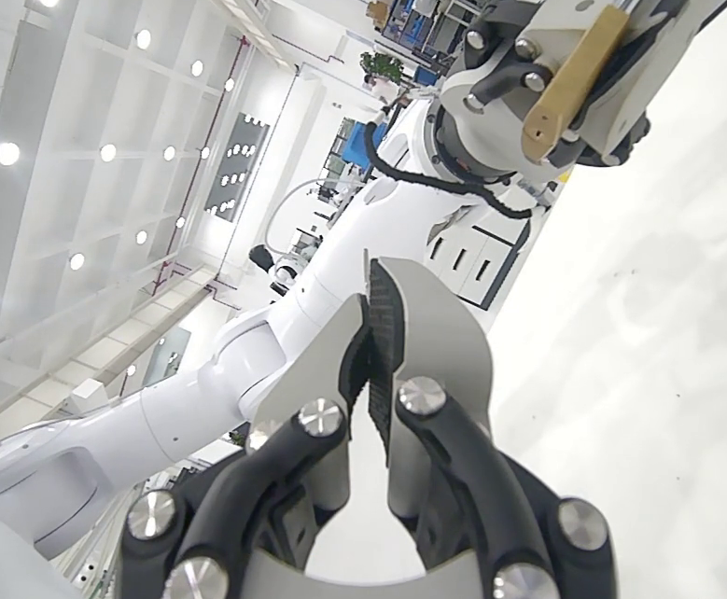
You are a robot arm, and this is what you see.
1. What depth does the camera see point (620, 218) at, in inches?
approximately 18.8in
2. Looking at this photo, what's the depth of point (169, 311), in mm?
approximately 6388mm
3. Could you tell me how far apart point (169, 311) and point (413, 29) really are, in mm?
approximately 5056mm
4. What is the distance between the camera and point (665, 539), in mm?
approximately 297mm
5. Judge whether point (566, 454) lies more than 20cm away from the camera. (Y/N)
Y
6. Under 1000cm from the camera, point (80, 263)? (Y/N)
Y
